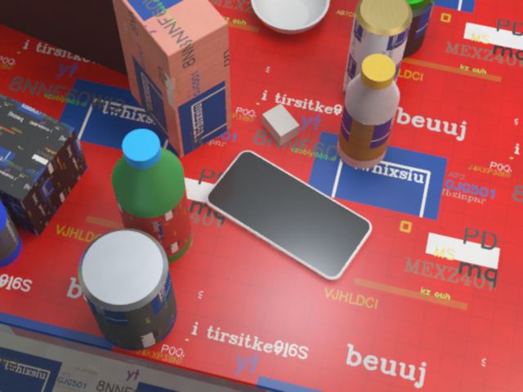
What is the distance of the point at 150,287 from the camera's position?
72.1 centimetres

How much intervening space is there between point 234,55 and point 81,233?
0.849 feet

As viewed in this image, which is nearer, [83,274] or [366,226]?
[83,274]

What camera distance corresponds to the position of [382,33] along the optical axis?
0.818m

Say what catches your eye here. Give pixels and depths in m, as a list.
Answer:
- bottle [368, 113]: 0.815 m
- phone [289, 215]: 0.867 m

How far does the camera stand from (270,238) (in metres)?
0.855

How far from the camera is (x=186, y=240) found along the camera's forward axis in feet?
2.756

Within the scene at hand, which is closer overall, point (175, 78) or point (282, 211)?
point (175, 78)

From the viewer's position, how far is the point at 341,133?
0.879 meters

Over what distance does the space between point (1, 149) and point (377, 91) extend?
0.348 metres

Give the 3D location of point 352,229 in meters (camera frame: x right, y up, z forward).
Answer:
(0.088, -0.032, 0.861)

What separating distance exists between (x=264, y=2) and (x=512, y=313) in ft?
1.402

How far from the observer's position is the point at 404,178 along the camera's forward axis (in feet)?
2.944

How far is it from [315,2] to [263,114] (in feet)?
0.536

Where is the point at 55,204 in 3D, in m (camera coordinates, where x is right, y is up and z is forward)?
(-0.200, -0.008, 0.864)

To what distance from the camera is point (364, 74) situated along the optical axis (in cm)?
78.7

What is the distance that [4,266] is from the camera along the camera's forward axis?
847 millimetres

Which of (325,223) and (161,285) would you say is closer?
(161,285)
